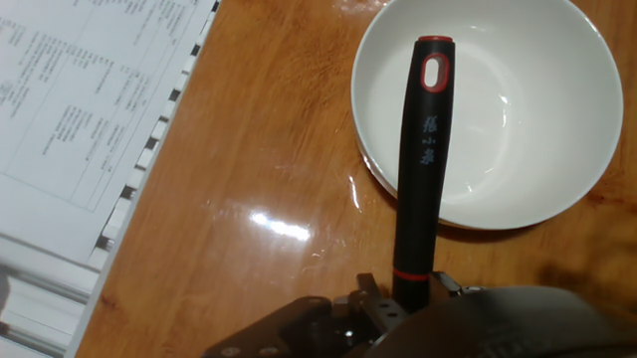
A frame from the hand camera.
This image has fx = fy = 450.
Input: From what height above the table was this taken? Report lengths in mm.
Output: 371
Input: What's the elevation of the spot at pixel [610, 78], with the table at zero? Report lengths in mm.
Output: 81
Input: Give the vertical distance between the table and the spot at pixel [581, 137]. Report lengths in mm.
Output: 55
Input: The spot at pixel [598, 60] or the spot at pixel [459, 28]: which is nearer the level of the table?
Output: spot at pixel [459, 28]
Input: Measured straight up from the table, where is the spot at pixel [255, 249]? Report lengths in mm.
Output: 0
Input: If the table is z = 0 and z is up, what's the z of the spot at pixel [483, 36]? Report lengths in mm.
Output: 29
